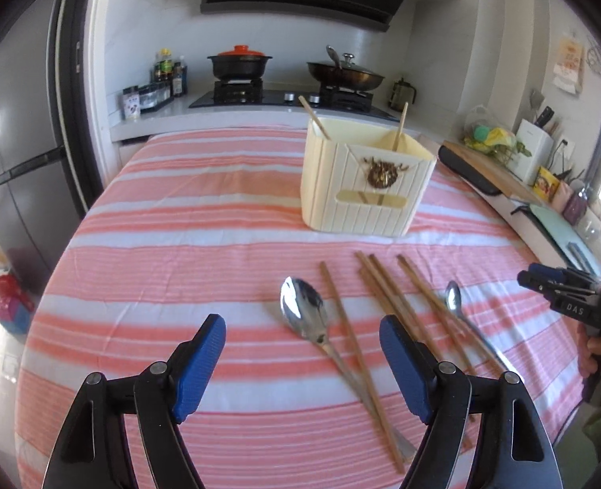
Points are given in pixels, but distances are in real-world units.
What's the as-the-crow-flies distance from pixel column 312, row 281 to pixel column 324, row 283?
0.5 inches.
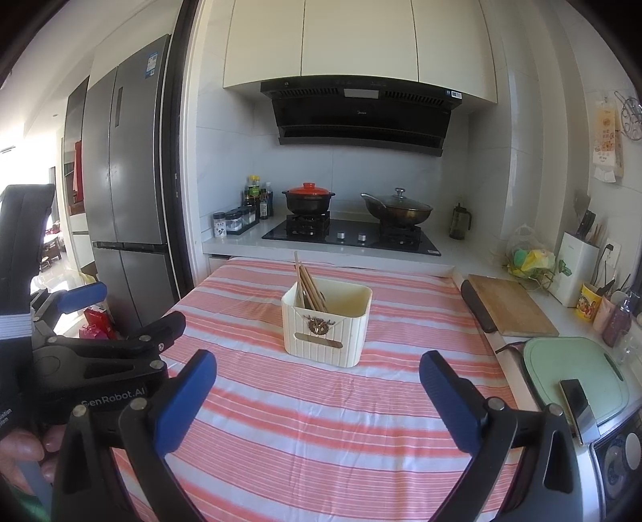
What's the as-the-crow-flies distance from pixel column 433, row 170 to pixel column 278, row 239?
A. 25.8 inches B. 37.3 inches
B
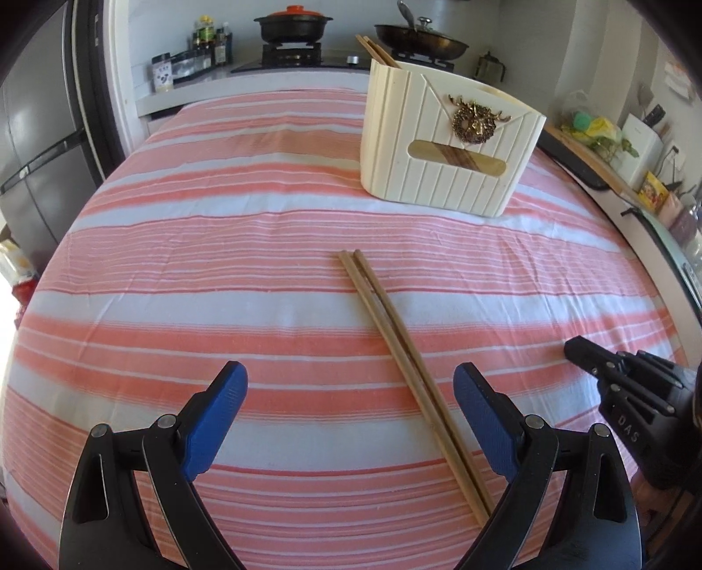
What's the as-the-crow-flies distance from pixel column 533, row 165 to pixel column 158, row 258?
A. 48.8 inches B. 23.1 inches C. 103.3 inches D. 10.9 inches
B
